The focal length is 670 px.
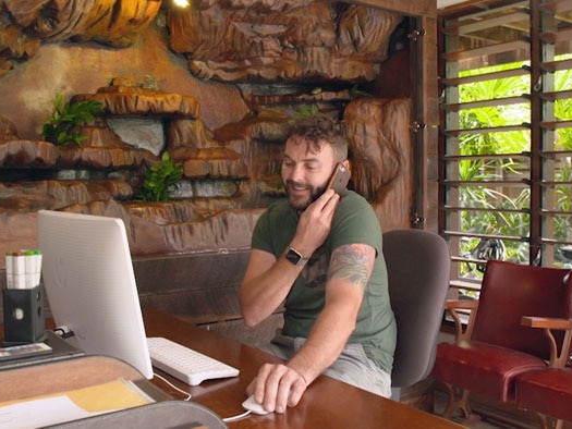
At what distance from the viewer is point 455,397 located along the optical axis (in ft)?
14.5

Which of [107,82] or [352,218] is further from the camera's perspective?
[107,82]

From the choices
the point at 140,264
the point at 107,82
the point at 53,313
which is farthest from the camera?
the point at 107,82

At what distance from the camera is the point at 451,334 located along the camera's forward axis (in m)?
4.71

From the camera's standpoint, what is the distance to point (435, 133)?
4.68 metres

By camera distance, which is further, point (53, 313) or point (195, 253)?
point (195, 253)

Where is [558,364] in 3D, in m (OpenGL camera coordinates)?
(1.47, -0.81, -3.71)

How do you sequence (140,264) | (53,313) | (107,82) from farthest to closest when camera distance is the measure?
(107,82), (140,264), (53,313)

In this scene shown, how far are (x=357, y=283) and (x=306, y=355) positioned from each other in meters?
0.36

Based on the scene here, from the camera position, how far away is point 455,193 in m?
4.92

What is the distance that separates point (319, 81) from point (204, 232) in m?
1.84

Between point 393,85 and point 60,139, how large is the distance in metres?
2.36

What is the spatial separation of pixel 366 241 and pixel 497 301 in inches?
91.1

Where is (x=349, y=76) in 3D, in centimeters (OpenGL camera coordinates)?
(47, 102, -500)

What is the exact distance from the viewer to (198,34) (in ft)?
14.9

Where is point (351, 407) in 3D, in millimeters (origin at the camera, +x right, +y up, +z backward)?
(154, -458, -1600)

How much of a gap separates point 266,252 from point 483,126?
9.03ft

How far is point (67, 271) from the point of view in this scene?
1749 mm

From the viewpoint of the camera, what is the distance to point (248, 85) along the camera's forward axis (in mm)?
5067

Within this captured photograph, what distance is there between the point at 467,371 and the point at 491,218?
4.64 ft

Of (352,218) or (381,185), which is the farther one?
(381,185)

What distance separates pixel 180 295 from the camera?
3627 millimetres

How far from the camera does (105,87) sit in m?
4.29
